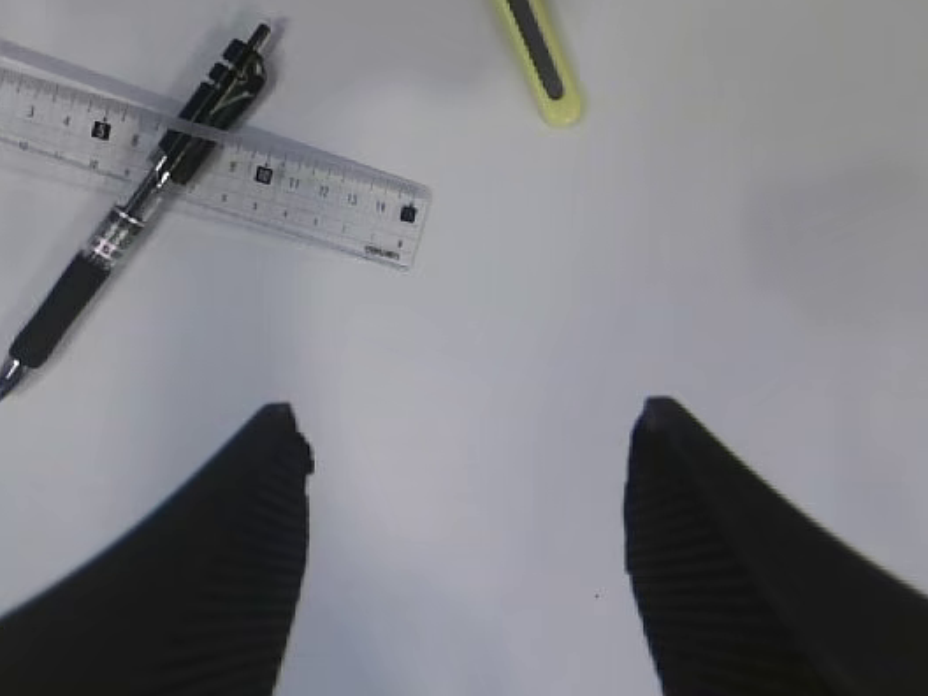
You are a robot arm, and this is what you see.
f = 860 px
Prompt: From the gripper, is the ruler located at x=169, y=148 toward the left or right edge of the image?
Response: Left

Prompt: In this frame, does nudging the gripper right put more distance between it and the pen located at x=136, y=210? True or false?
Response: True

